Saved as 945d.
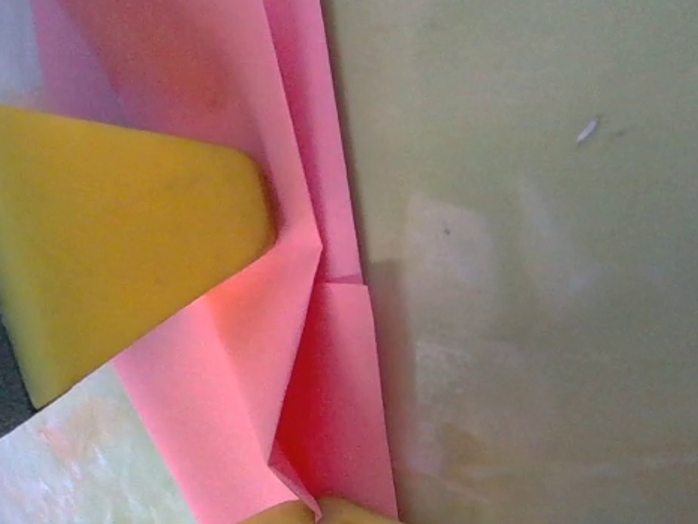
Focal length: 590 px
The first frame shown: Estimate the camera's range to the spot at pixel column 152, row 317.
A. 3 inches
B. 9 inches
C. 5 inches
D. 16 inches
A.
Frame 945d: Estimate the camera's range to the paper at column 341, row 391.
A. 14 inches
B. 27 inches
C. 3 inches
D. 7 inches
C.
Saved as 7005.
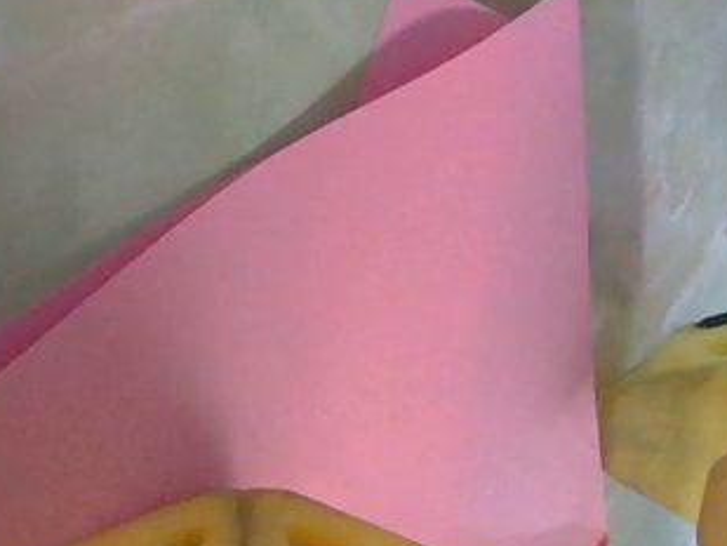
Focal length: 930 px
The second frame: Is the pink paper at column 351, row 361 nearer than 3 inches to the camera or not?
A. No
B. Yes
A.
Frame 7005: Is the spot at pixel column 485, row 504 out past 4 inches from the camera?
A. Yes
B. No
A.
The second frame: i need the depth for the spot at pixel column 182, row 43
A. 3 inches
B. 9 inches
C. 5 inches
A.
